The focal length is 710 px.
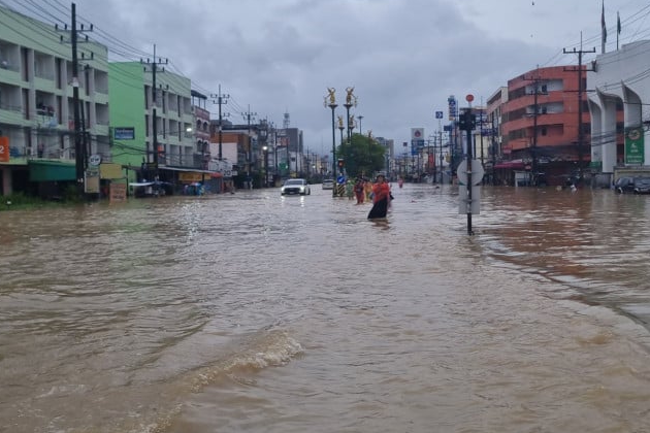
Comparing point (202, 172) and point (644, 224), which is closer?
point (644, 224)

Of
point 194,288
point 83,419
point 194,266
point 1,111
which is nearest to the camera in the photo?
point 83,419

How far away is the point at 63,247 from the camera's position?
56.0 ft

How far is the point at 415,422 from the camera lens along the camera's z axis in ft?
15.8

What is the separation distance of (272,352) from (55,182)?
48.8 m

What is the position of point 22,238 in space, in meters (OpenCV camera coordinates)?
(-8.55, 0.63, 19.90)

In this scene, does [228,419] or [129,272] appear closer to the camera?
[228,419]

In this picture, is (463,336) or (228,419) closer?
(228,419)

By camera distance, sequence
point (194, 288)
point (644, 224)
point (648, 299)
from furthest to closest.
point (644, 224)
point (194, 288)
point (648, 299)

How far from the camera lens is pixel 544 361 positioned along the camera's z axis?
6.21m

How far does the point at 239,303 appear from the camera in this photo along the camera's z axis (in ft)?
30.7

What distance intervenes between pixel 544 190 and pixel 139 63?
4326cm

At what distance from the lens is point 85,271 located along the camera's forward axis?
12.6 metres

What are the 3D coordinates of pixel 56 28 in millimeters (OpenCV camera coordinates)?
(-20284, -14204, 52717)

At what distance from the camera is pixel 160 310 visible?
8833mm

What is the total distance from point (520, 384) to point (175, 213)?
2805 centimetres

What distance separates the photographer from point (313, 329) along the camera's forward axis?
303 inches

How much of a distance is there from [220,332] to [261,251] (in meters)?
8.22

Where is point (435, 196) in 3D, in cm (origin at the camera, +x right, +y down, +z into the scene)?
(807, -147, 5150)

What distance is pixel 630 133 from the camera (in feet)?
202

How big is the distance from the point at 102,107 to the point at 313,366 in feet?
201

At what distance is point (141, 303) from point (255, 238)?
9.63 m

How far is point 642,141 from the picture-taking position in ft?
205
